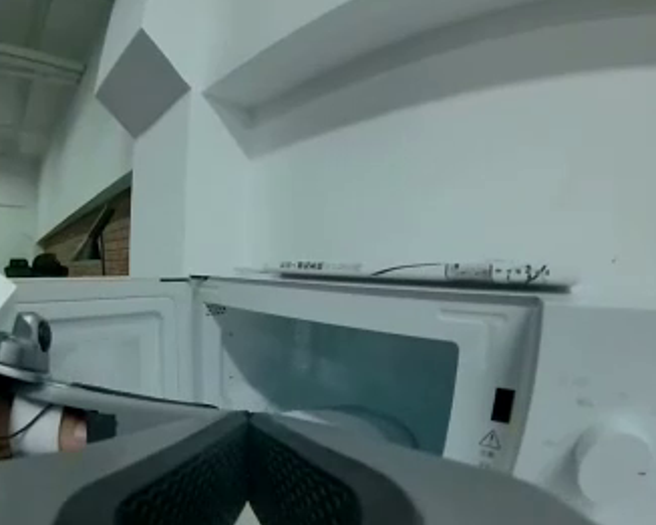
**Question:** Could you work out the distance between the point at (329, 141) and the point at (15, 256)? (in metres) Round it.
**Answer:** Approx. 5.97 metres.

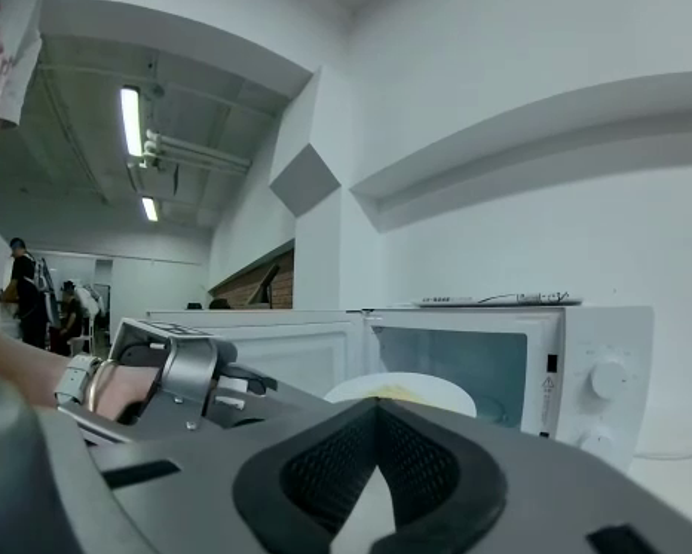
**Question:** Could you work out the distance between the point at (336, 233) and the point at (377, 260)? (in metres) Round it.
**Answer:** Approx. 0.20 metres.

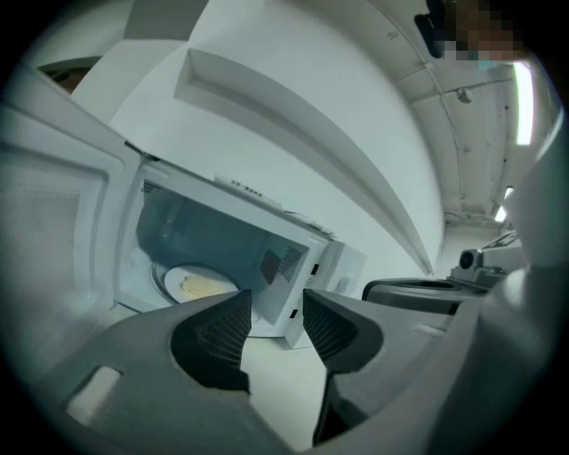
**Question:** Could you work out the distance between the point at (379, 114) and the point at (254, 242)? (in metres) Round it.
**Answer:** Approx. 1.06 metres.

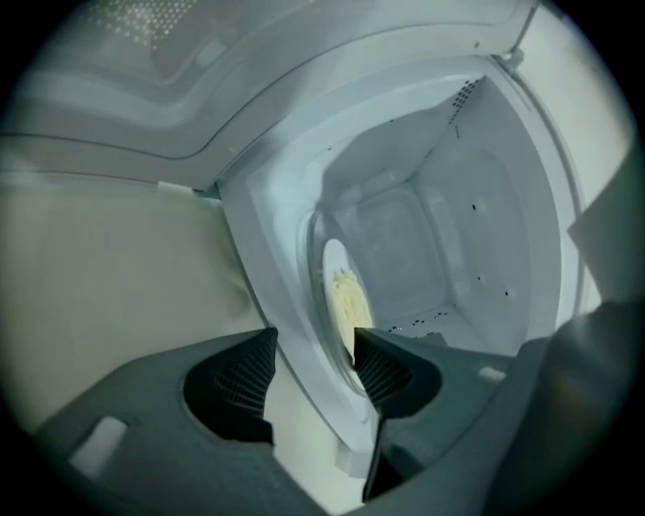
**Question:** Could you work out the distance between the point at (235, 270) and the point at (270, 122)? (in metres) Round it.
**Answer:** Approx. 0.10 metres.

